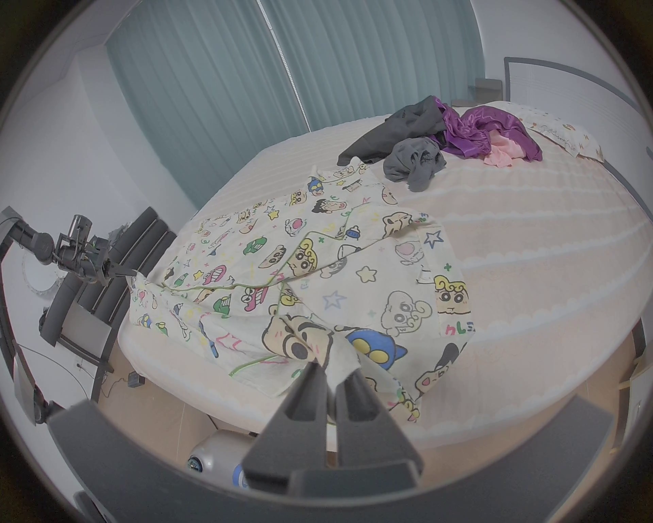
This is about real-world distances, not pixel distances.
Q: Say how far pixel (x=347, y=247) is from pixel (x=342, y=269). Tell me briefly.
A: Somewhere around 32 mm.
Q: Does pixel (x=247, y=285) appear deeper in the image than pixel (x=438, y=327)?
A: yes
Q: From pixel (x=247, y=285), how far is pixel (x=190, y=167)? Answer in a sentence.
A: I'd say 2232 mm.
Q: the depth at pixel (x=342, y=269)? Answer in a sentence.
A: I'd estimate 209 mm.
